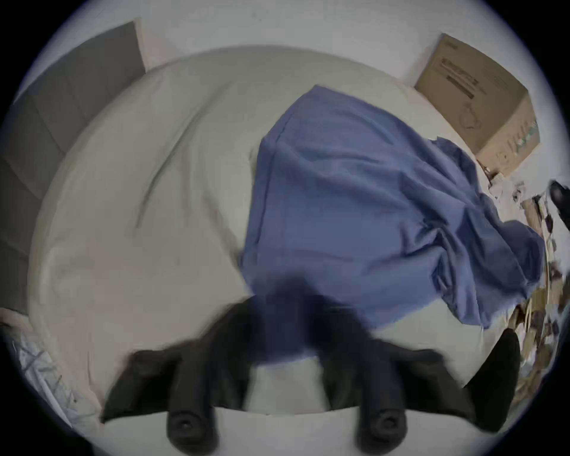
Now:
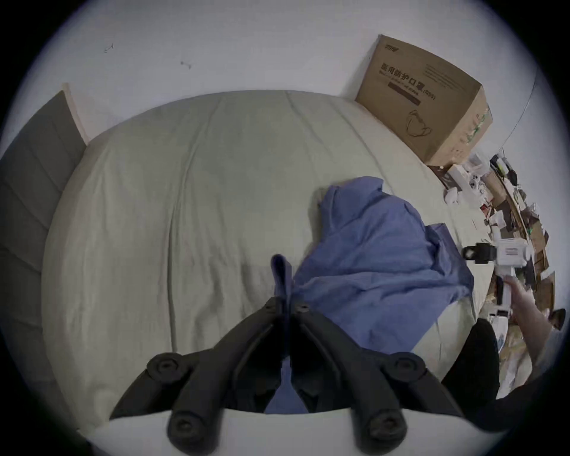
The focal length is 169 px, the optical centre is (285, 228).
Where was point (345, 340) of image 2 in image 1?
on the gripper
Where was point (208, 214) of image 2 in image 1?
[260, 92]
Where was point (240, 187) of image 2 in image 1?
[296, 86]
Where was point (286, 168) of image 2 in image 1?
[343, 89]
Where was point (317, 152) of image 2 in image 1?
[373, 93]
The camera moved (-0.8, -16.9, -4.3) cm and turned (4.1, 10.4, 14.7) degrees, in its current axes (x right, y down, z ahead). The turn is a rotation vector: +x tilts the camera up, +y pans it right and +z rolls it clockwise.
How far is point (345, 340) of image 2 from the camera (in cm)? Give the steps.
In image 1: it moves with the camera, so can't triangulate
Depth ≈ 6.2 cm
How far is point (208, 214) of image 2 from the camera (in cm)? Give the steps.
In image 1: (260, 92)
Lens distortion: too large to triangulate
Depth ≈ 26.7 cm
